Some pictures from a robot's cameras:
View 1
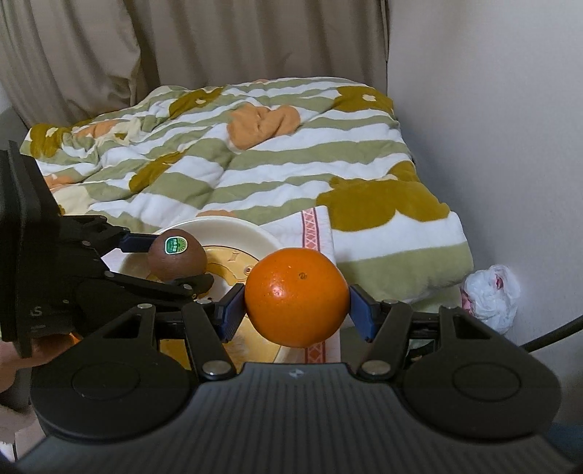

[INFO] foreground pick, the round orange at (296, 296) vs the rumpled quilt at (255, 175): The round orange
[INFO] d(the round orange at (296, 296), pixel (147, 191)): 58.5 centimetres
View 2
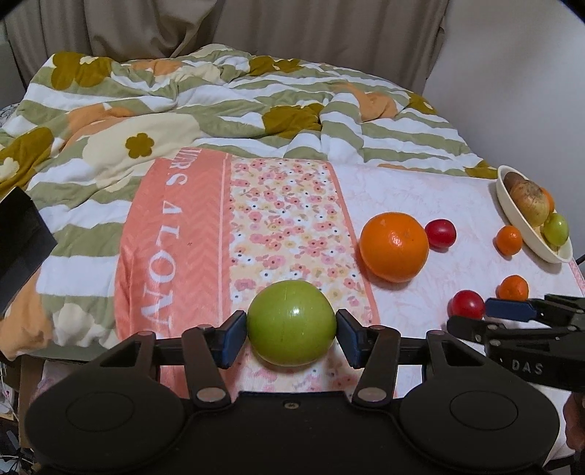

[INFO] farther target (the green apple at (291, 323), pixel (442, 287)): Pixel (442, 287)
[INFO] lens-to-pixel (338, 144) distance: 55.6 centimetres
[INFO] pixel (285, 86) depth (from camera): 76.9 centimetres
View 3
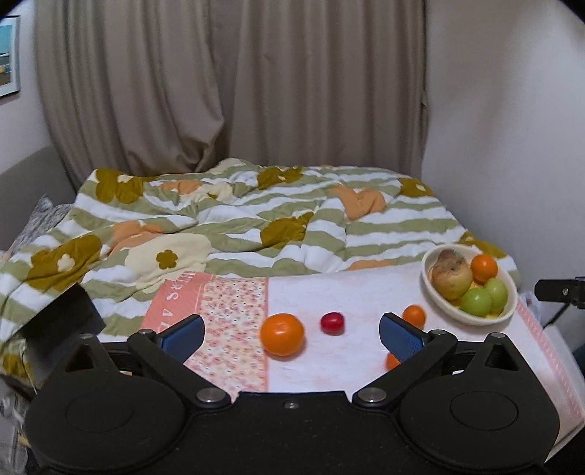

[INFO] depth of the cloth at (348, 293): 43.3 centimetres
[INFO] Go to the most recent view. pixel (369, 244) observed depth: 85.6 centimetres
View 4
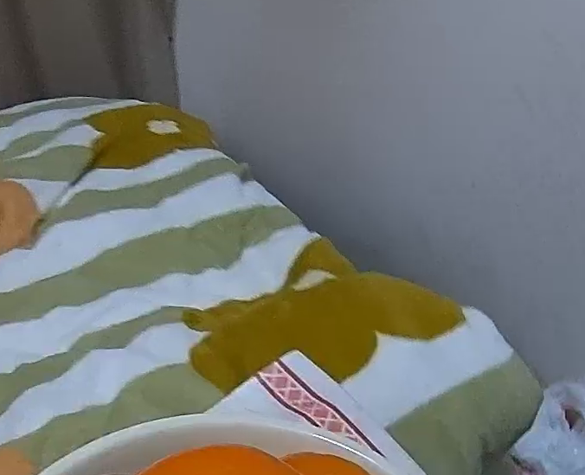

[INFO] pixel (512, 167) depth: 71.1 centimetres
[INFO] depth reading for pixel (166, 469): 13.3 centimetres
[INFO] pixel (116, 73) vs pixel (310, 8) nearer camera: Pixel (310, 8)
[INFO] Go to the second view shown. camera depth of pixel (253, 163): 26.5 centimetres
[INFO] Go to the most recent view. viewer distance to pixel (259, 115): 108.9 centimetres
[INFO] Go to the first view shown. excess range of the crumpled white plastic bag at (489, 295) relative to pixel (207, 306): 35.9 centimetres
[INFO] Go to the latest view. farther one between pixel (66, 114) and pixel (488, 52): Pixel (66, 114)
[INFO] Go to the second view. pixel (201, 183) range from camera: 23.4 centimetres
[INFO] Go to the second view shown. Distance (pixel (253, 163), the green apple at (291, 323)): 18.8 centimetres
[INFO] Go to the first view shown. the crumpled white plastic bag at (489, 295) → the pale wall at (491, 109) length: 41.0 centimetres
